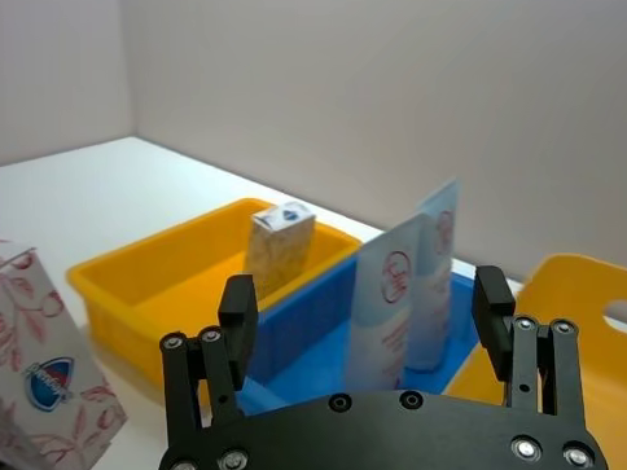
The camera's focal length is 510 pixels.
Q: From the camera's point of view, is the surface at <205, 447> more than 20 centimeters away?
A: No
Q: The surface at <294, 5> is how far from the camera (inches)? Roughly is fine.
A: 26 inches
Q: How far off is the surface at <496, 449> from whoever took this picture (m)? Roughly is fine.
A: 0.10 meters
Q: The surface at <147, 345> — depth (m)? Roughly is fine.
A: 0.41 meters
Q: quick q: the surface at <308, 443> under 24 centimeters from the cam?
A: Yes
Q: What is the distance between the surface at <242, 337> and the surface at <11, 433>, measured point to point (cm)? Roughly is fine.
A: 10 centimeters
